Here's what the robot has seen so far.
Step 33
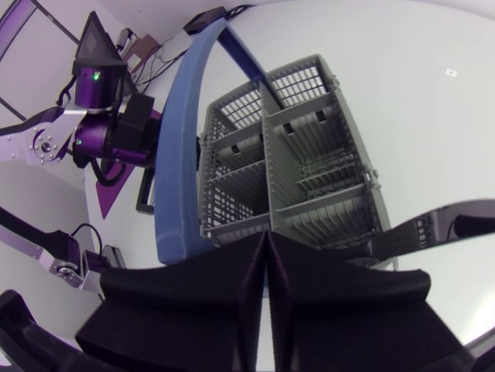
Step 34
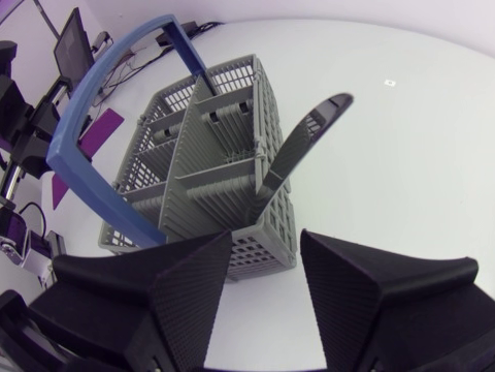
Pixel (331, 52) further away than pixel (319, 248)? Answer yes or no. Yes
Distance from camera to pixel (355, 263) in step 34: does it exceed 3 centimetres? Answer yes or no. Yes
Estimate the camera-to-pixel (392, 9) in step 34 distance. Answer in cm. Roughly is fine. 37 centimetres
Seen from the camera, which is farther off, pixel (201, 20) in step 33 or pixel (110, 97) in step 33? Pixel (201, 20) in step 33
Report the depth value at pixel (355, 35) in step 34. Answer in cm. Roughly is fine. 42 centimetres
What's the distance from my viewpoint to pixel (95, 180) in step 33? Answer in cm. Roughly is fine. 78 centimetres
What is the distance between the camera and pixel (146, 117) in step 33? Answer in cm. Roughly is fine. 21 centimetres
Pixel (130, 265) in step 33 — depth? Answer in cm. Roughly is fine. 44 centimetres
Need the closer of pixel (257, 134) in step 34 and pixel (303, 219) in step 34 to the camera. Pixel (257, 134) in step 34
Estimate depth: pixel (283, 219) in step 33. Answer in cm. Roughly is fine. 18 centimetres
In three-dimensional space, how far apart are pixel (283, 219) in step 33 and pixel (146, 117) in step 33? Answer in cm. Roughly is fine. 16 centimetres
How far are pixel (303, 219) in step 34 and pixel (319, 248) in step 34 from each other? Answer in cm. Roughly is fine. 15 centimetres
